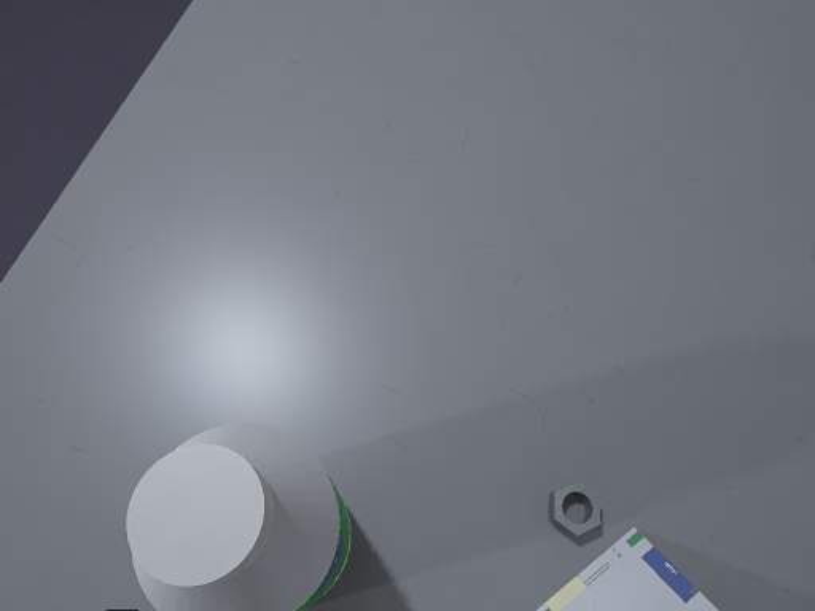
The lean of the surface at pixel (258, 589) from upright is 31°.
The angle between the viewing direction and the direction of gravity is 23°.
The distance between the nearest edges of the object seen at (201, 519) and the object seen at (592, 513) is 0.084 m.
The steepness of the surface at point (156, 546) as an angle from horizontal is 0°.
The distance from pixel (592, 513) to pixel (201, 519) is 0.176 m.
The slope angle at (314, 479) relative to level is 59°.
